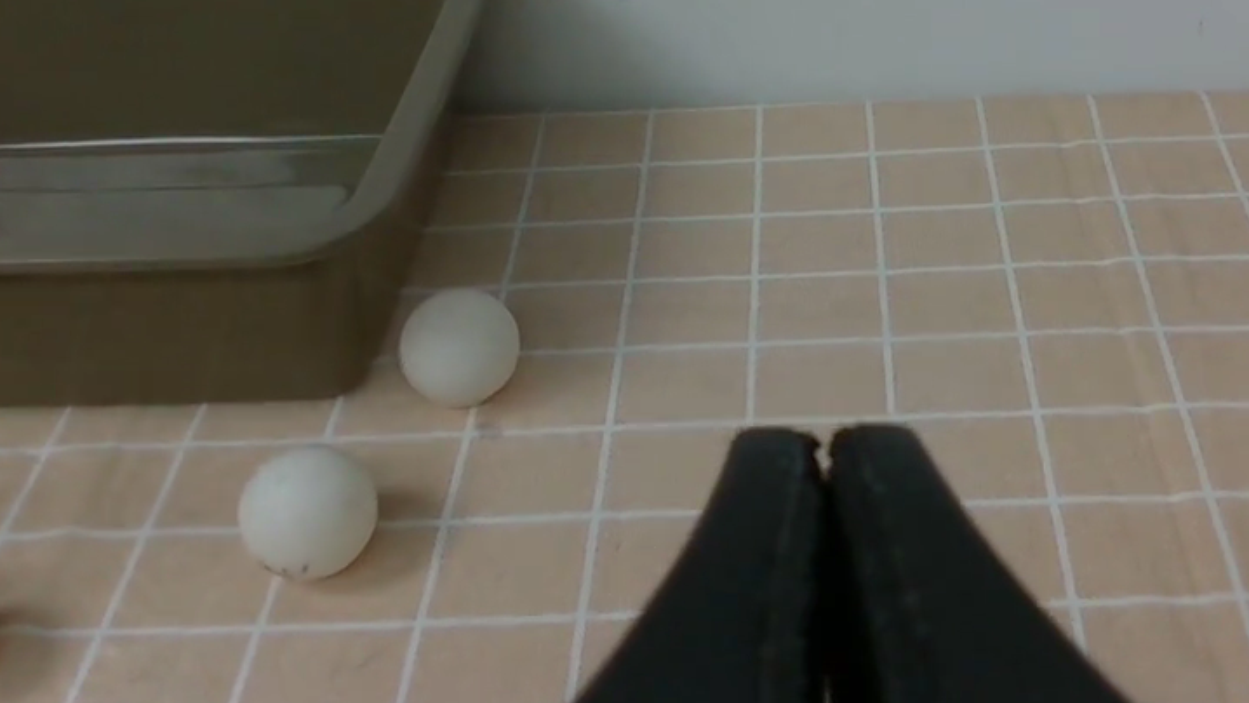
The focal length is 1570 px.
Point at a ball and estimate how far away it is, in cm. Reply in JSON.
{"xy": [463, 334], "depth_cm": 52.5}
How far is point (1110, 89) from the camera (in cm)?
68.6
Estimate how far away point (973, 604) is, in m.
0.09
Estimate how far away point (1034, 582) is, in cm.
46.1
